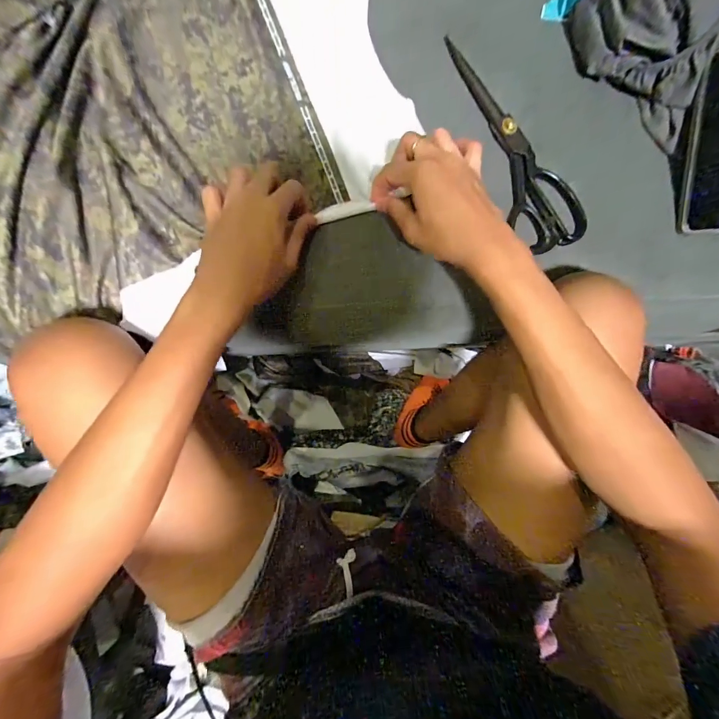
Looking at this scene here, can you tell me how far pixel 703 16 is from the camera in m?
0.32

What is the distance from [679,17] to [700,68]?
1.95 inches

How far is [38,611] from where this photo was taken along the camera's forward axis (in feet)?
0.65

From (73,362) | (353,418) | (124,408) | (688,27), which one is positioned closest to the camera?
(124,408)

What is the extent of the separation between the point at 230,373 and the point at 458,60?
555 millimetres

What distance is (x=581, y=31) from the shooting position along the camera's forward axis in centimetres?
35.7

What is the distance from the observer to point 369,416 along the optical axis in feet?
2.17

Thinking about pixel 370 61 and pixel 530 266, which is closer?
pixel 530 266

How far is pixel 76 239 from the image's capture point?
0.999 ft

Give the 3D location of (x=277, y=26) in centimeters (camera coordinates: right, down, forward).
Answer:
(-8.2, -33.5, 34.4)

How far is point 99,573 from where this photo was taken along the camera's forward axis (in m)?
0.22

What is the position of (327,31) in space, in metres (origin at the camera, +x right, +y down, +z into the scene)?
(-0.032, -0.336, 0.350)

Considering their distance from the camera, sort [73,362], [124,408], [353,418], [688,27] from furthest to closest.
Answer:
[353,418] → [688,27] → [73,362] → [124,408]

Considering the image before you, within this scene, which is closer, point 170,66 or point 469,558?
point 170,66

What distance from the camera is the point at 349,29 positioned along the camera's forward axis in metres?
0.35

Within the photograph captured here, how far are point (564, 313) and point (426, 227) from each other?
4.99 inches

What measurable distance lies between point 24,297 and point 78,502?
21.0 centimetres

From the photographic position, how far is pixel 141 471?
0.23 metres

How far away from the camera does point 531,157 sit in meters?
0.35

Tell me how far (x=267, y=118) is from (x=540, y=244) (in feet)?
0.99

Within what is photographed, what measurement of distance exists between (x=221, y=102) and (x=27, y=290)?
25.0 centimetres

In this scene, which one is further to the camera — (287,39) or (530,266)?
(287,39)

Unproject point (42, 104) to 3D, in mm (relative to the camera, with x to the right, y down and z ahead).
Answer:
(-275, -221, 296)
